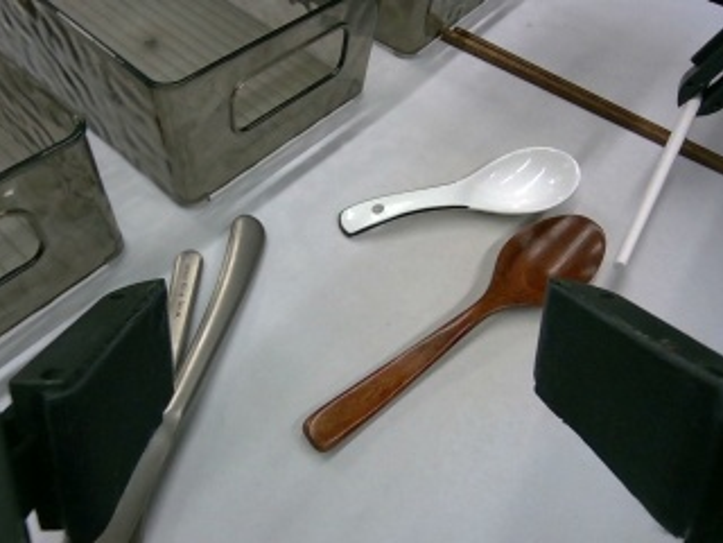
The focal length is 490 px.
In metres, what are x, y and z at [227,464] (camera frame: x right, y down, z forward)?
(-0.053, 0.076, 0.189)

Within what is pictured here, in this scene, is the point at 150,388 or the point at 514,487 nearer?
the point at 150,388

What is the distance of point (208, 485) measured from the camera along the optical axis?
18.3cm

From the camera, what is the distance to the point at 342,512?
187 millimetres

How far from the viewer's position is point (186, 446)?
190 millimetres

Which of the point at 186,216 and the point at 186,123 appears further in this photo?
the point at 186,216

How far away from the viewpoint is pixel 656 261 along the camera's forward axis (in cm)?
28.4

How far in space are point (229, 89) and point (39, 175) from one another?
3.50 inches

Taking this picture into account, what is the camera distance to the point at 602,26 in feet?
1.357

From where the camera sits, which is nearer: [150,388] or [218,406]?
[150,388]

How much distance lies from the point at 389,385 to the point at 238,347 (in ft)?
0.226

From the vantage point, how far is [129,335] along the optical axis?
0.077 metres

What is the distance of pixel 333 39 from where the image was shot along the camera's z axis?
261 mm

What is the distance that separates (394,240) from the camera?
262 millimetres

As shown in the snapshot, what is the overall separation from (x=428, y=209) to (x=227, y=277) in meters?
0.110

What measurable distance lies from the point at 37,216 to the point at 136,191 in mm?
81

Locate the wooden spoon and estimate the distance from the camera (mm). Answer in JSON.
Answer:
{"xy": [468, 324], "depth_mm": 233}

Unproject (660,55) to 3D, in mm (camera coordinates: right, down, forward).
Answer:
(231, -168, 401)
